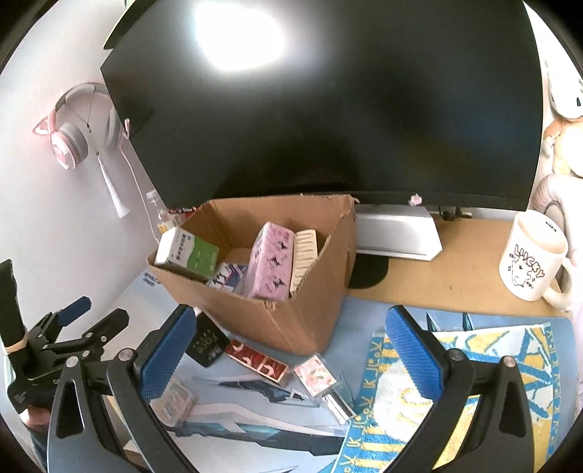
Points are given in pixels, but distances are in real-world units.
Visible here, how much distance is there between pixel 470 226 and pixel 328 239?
0.303m

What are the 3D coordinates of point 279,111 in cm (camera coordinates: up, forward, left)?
(14.2, 21.5, 1.2)

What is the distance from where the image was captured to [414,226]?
0.828 ft

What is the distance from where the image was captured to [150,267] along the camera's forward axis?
240 millimetres

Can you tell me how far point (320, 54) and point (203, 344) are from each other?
1.050 ft

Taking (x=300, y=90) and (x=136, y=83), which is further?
(x=136, y=83)

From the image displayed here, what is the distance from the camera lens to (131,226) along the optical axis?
42.8 centimetres

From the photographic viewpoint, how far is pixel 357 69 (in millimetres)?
157

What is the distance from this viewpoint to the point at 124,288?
422 millimetres

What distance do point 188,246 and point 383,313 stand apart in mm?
250

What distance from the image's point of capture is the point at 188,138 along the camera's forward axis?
0.902 feet

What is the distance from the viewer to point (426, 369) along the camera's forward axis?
6.1cm

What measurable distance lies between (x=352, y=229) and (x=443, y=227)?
0.658ft

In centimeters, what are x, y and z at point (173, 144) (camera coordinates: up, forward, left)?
(15.1, 29.1, 18.0)

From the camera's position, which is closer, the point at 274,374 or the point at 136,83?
the point at 274,374

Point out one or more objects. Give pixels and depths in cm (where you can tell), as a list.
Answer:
- blue-yellow towel (466, 420)
- pink pack (269, 260): 23.9 cm
- white mug (531, 254)
- white-green box (190, 253): 26.5 cm
- large dark monitor (328, 109): 19.7 cm

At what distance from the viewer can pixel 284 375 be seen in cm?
18.6

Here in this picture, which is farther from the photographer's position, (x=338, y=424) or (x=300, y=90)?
(x=300, y=90)
